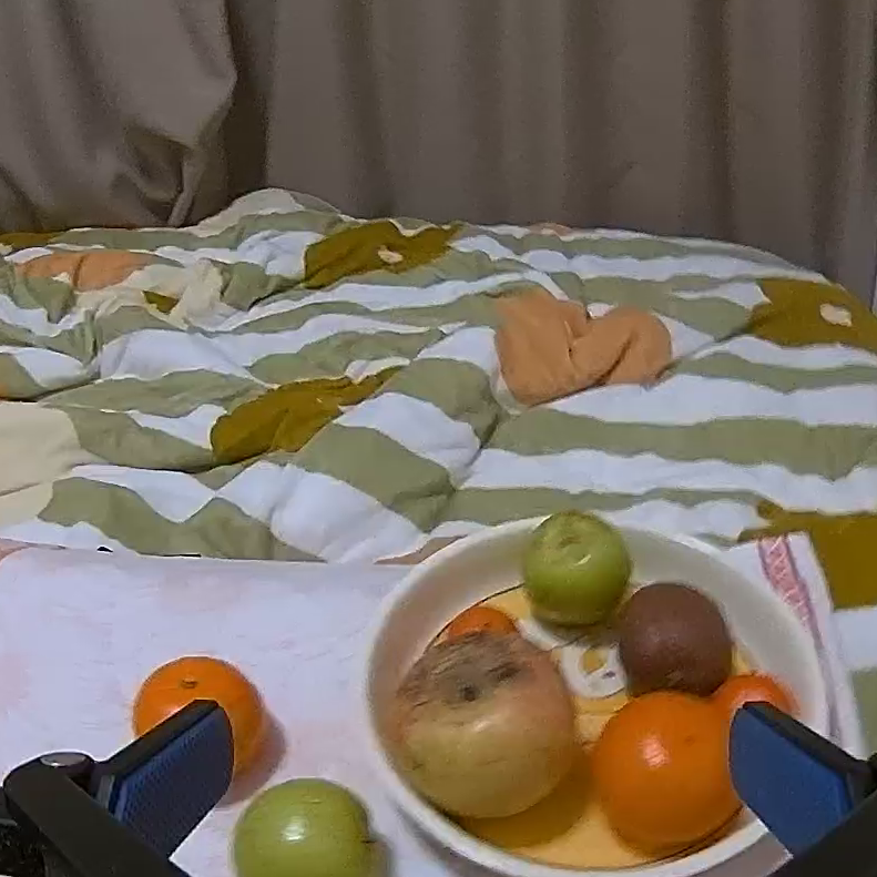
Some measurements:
If the picture were mirrored horizontally, on which side of the big bruised yellowish apple at pixel x=479, y=725 would the kiwi show up, left or right? Answer: Left
For the big bruised yellowish apple at pixel x=479, y=725 to have a smaller x coordinate than the kiwi, which way must the x-axis increase across the image: left or right? Answer: Right
In pixel coordinates with the origin at the top-left and y increasing downward, which has the larger y value: the green apple at pixel x=573, y=564 or the big bruised yellowish apple at pixel x=479, y=725? Answer: The big bruised yellowish apple
If one arm comes in from the left edge of the photo and another from the right, which arm is farther from the green apple at pixel x=573, y=564, left or right? Answer: Left
If you slide a sheet of paper up over the printed photo from its bottom edge, which of the green apple at pixel x=573, y=564 or the big bruised yellowish apple at pixel x=479, y=725 gets hidden first? Answer: The big bruised yellowish apple
